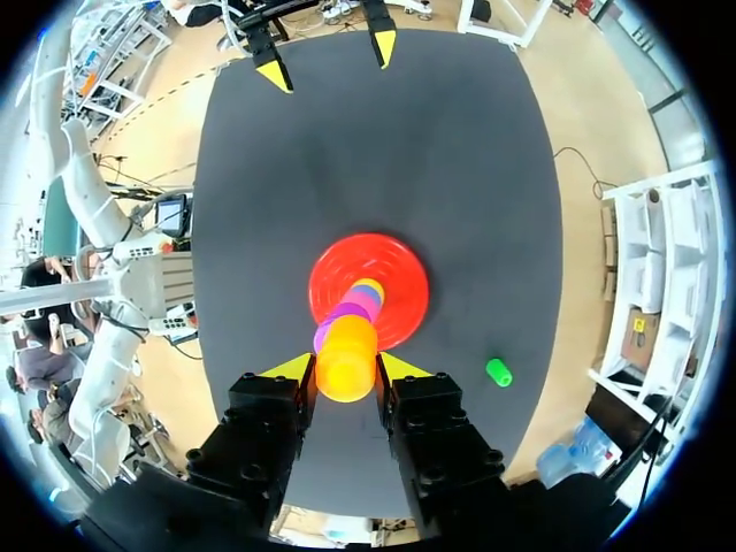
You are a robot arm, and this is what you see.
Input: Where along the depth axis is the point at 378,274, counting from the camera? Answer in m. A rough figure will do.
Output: About 0.32 metres.
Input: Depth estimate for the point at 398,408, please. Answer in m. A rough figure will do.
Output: About 0.07 metres.
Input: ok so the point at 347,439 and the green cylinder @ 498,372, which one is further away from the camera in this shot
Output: The point at 347,439.
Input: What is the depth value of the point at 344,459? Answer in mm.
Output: About 381 millimetres.
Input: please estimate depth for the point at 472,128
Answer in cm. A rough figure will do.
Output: About 30 centimetres.
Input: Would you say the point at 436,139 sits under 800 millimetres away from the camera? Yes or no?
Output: Yes.
